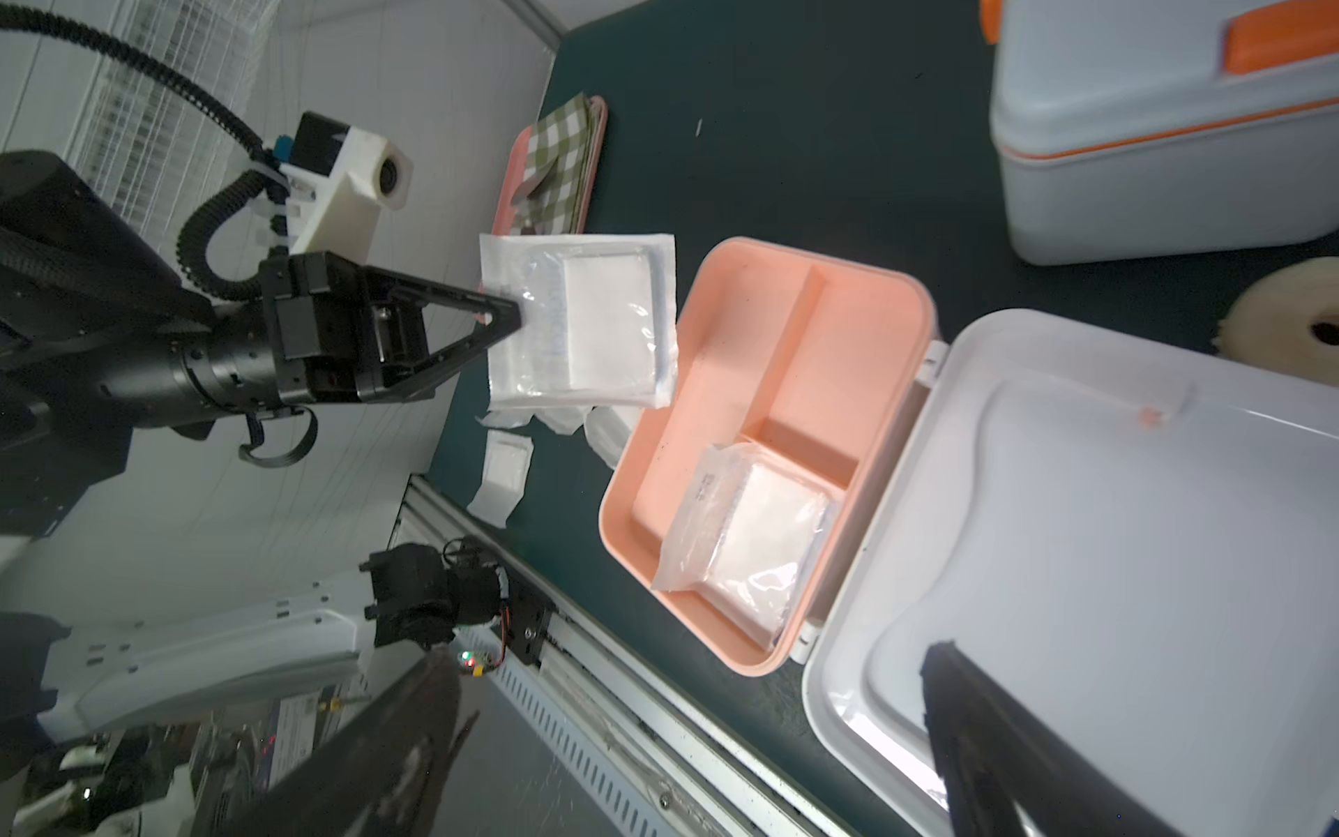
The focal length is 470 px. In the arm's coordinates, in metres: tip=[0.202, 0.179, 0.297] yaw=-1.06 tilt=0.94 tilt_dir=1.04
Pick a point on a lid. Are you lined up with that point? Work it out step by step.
Lid: at (1104, 530)
Going straight down, the gripper lands at: (891, 617)
Offset right in the picture: about 0.092 m
Offset up in the picture: about 0.038 m
Picture right, in the arm's axes = (cos(yaw), sin(yaw)) = (cos(-1.06), sin(-1.06)) = (0.489, -0.872)
Picture up, in the arm's axes = (-sin(yaw), cos(yaw)) = (0.872, 0.489)
Move = offset right * picture right + offset up * picture up = 0.092 * (0.489, -0.872) + 0.038 * (0.872, 0.489) = (0.078, -0.062) m
New position = tip + move = (0.202, 0.179) + (0.078, -0.062) = (0.280, 0.117) m
Distance to move = sqrt(0.078^2 + (-0.062)^2) = 0.100 m
Lined up (within 0.02 m)? 0.100 >= 0.02, so no
